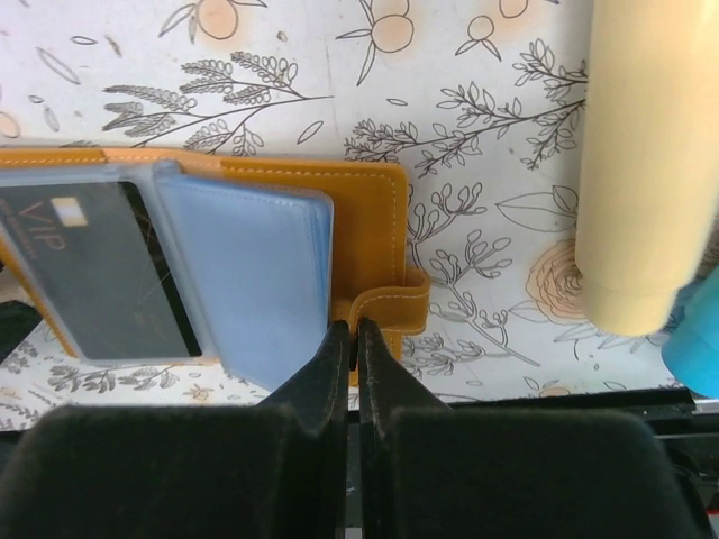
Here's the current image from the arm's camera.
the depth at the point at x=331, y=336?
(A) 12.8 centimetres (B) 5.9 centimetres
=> A
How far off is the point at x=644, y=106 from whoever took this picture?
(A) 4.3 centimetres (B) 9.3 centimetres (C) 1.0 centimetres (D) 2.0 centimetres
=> B
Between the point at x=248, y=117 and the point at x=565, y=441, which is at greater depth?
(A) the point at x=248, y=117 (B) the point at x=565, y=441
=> A
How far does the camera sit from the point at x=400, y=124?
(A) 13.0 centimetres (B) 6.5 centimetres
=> A
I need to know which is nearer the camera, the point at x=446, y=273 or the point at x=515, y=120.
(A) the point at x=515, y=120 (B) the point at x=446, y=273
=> A
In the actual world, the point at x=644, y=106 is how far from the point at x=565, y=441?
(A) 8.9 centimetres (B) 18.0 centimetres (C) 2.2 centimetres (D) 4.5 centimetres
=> A
